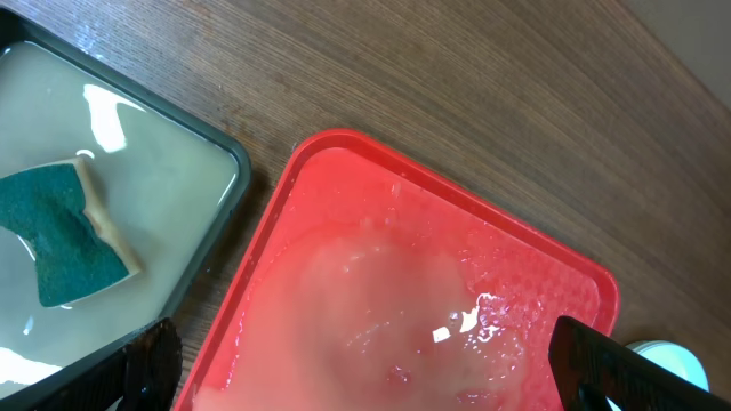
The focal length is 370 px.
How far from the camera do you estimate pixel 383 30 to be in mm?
327

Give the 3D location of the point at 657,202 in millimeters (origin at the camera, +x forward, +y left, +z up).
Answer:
(454, -360, 5)

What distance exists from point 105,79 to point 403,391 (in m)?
0.359

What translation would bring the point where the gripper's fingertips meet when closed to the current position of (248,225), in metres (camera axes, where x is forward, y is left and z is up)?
(0.206, 0.095, 0.018)

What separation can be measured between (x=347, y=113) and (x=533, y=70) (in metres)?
0.208

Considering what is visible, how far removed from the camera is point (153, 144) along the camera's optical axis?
273 millimetres

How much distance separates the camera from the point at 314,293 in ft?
1.052

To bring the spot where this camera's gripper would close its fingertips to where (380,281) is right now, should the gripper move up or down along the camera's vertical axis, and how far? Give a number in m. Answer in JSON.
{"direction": "down", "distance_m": 0.035}

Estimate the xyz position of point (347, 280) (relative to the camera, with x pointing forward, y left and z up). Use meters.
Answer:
(0.329, 0.017, -0.066)

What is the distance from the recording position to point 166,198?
10.94 inches

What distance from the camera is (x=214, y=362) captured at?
299 millimetres

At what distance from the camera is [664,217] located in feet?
1.512

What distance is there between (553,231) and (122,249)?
403mm

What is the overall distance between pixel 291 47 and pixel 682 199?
0.509 metres

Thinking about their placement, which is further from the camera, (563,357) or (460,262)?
(460,262)

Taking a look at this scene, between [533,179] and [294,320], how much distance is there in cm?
28.0

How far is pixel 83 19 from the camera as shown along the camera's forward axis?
25.6cm

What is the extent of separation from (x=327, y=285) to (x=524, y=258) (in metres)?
0.212

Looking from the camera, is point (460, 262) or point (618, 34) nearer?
point (460, 262)

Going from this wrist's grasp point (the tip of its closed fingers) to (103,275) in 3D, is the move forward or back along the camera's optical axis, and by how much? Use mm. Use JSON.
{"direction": "forward", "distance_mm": 148}

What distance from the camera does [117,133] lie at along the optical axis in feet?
0.869

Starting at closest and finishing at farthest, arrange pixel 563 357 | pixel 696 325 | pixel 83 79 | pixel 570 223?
pixel 563 357 < pixel 83 79 < pixel 570 223 < pixel 696 325

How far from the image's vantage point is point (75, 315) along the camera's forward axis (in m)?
0.265

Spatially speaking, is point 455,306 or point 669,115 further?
point 669,115

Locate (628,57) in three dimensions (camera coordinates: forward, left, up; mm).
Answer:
(422, -302, 171)

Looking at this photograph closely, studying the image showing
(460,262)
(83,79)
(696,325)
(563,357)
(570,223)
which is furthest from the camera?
(696,325)

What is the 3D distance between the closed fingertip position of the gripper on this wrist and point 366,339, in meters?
0.260
